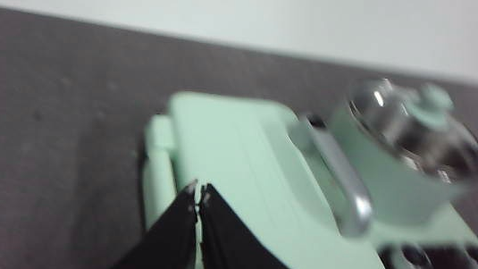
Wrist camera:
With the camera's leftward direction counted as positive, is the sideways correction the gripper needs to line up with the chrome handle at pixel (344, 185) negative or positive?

Negative

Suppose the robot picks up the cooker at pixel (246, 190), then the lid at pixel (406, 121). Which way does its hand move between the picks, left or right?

Right

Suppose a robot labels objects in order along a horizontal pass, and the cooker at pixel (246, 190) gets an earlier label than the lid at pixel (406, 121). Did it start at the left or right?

Left

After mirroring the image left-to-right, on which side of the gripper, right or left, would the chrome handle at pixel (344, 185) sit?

Left

